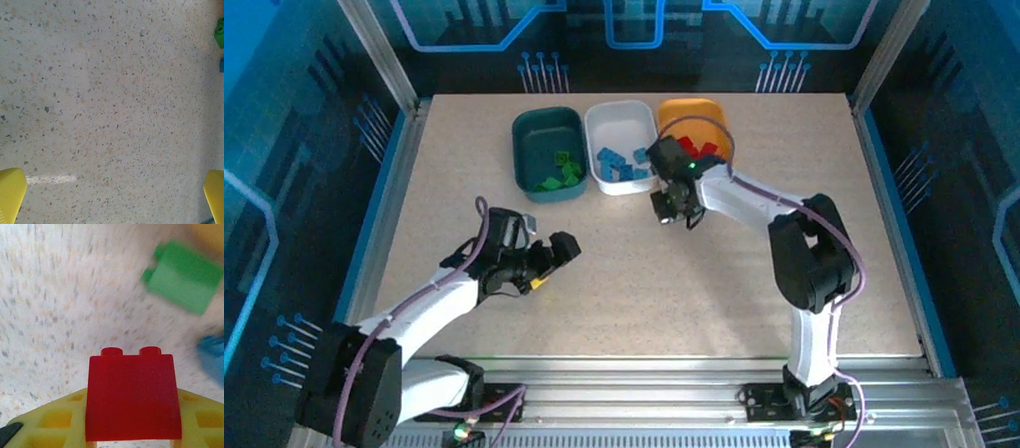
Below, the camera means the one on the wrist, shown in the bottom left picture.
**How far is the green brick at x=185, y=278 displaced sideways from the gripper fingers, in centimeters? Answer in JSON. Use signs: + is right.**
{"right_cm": 3.0}

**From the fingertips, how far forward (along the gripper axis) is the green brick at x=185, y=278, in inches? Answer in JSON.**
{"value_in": 2.0}

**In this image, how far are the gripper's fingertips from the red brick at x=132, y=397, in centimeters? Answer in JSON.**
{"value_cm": 2.6}

